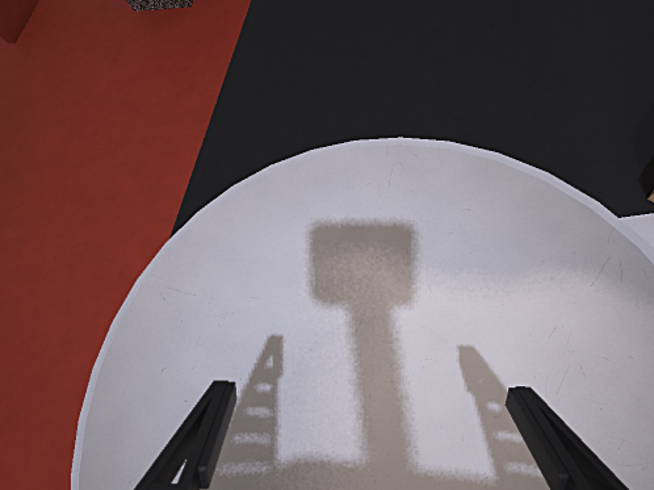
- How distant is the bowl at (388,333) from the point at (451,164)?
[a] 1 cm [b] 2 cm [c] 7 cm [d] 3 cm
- [c] 7 cm
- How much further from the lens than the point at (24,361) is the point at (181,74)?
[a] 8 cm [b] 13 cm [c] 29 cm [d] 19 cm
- [c] 29 cm
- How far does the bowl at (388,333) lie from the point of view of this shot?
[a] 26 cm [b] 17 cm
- [b] 17 cm
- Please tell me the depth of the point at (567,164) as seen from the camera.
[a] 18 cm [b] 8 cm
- [a] 18 cm
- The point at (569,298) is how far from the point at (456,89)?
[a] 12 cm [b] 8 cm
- [a] 12 cm
